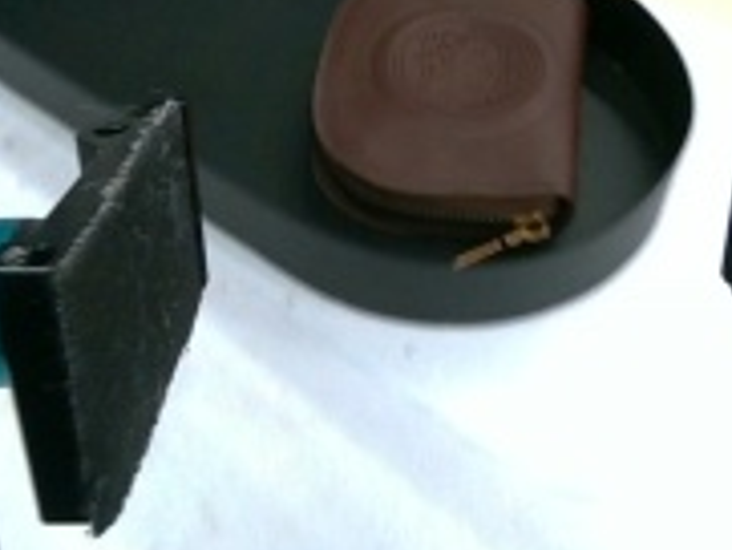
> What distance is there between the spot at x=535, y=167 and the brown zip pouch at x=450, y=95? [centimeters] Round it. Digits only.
4
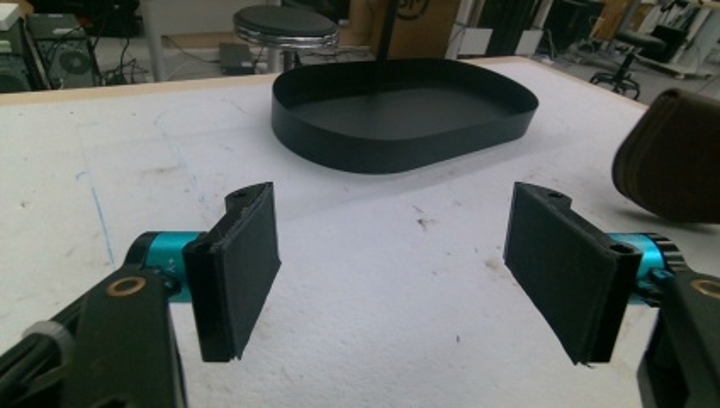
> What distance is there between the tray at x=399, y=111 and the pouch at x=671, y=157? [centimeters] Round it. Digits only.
23
